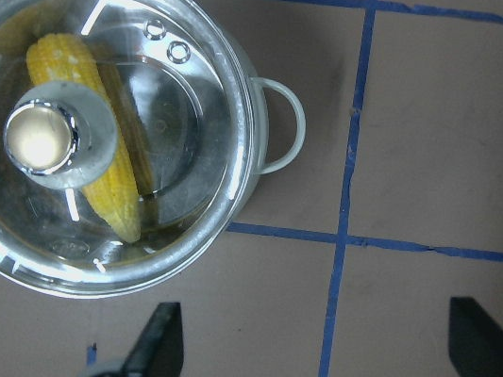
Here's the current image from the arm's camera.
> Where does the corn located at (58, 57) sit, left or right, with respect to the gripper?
Confirmed: left.
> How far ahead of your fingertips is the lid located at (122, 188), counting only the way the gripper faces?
It's 19.3 centimetres.
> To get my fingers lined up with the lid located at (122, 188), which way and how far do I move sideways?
13.9 centimetres to the left or so.
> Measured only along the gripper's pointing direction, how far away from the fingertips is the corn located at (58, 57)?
Still 19.7 centimetres.
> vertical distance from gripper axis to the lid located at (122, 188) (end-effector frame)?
Go 0.6 centimetres up.
